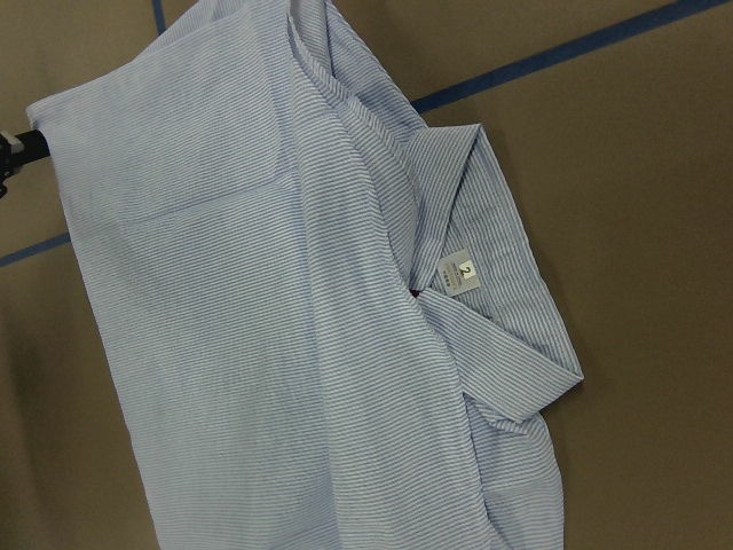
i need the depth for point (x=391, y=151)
32.6 centimeters

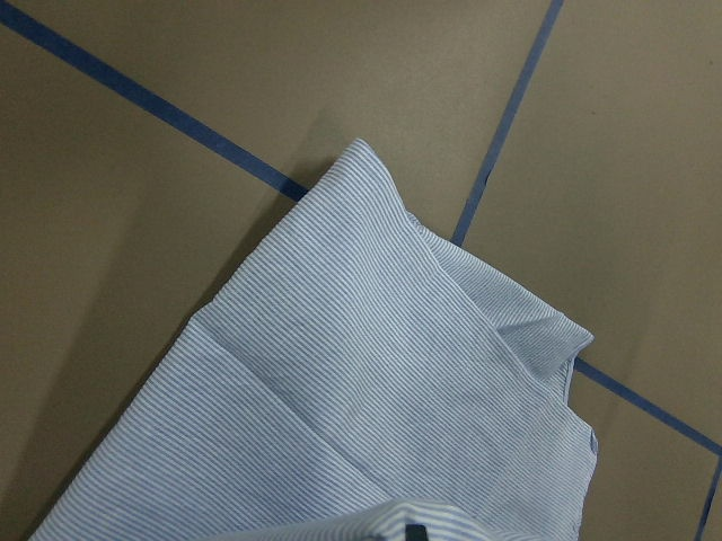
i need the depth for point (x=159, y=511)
25.9 centimeters

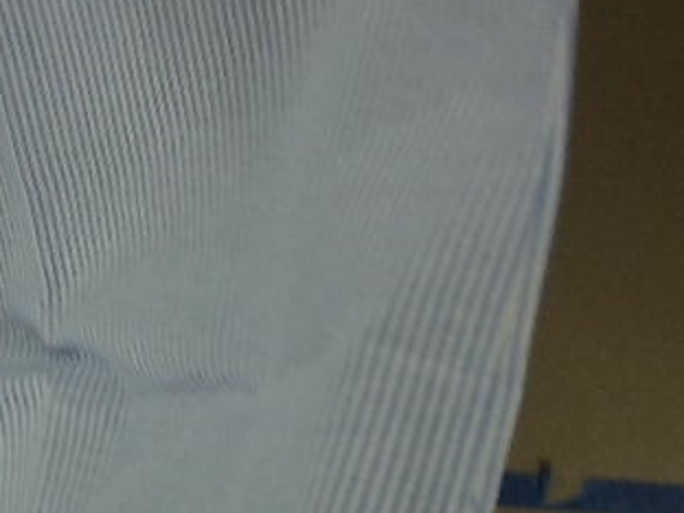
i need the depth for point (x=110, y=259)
25.5 centimeters

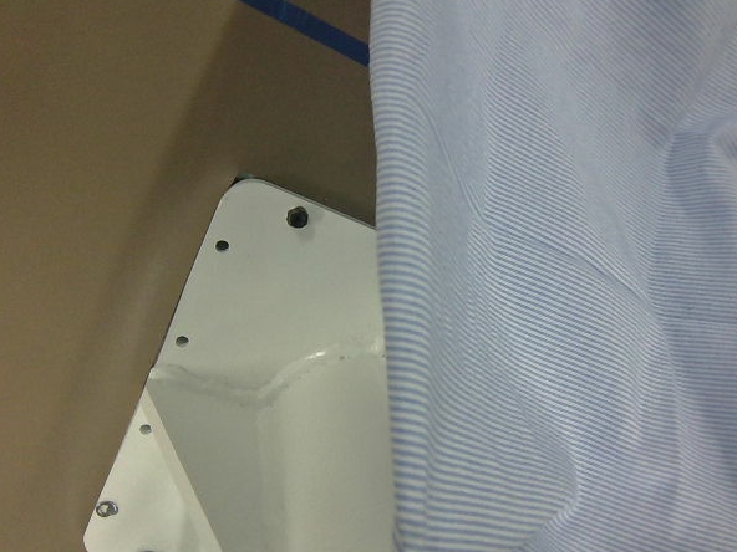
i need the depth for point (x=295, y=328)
33.2 centimeters

